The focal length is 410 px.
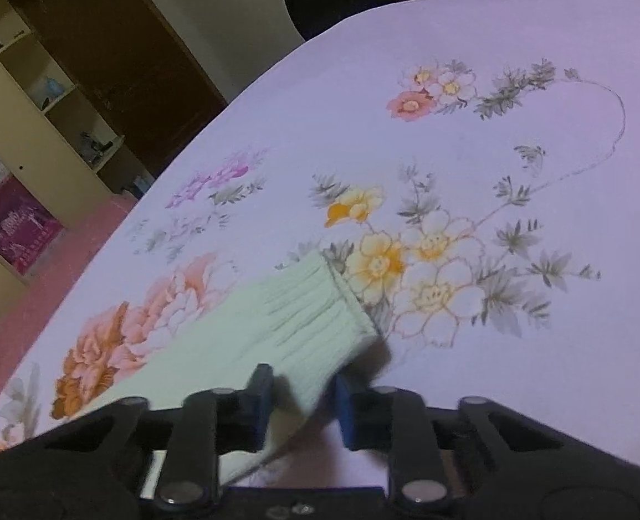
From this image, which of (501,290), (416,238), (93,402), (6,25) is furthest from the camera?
(6,25)

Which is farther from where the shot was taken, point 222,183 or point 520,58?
point 222,183

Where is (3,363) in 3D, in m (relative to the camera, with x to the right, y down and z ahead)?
(-1.220, 0.386, 1.212)

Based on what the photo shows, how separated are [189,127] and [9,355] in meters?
2.23

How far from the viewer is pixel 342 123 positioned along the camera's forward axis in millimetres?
284

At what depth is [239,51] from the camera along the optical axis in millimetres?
2675

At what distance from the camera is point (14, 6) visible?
182.4 centimetres

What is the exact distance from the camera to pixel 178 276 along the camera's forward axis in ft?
0.86

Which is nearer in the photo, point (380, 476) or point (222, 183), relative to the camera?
point (380, 476)

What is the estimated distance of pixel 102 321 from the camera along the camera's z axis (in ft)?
0.93

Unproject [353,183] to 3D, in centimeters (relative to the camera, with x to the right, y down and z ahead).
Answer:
(1.9, -4.3, 23.1)

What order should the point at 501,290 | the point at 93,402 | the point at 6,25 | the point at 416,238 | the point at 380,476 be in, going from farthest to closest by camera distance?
the point at 6,25 → the point at 93,402 → the point at 416,238 → the point at 501,290 → the point at 380,476

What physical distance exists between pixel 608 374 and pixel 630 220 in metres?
0.07

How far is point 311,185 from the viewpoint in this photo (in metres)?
0.25

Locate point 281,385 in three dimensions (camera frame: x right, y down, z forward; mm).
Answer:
(-14, 48, 152)

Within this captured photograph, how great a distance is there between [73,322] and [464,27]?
0.43m

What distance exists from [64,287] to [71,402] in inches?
51.05

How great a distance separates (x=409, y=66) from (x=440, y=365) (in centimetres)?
25.2

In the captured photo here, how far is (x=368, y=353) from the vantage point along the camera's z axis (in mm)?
153

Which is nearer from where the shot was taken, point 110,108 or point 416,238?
point 416,238

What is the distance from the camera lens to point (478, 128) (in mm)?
208

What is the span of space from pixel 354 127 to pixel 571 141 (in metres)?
0.15

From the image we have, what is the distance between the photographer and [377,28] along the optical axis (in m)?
0.40
